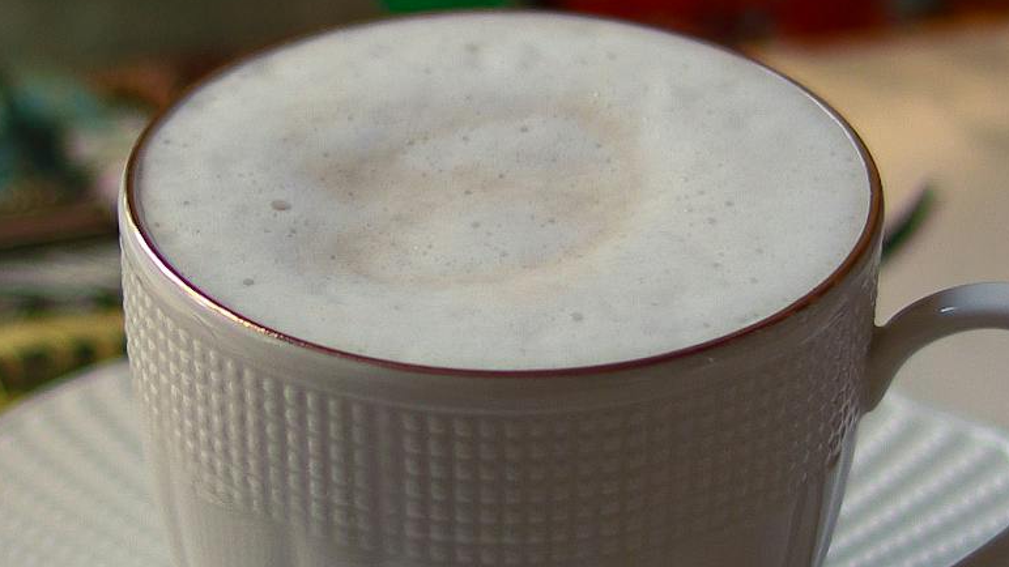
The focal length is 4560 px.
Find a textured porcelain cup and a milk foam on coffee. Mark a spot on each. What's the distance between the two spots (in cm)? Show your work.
Textured porcelain cup: at (519, 484), depth ≈ 46.5 cm
Milk foam on coffee: at (505, 188), depth ≈ 48.9 cm
Gap in the image plane ≈ 3.1 cm
Depth gap = 48.9 − 46.5 = 2.4 cm
Distance = √(gap in the image plane² + depth gap²) = √(3.1² + 2.4²) = 3.9 cm
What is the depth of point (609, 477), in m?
0.466
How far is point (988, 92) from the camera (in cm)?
67.6
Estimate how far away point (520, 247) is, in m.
0.481
